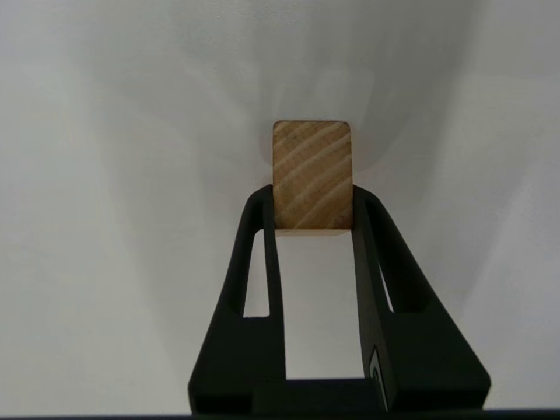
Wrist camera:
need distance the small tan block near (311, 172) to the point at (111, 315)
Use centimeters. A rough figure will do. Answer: 14 centimeters
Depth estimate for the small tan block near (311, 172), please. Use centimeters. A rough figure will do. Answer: 11 centimeters
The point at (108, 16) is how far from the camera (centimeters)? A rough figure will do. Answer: 11 centimeters
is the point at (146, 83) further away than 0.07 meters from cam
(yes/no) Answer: Yes
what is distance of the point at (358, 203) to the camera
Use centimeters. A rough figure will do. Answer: 11 centimeters
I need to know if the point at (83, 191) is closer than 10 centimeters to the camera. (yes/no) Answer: No
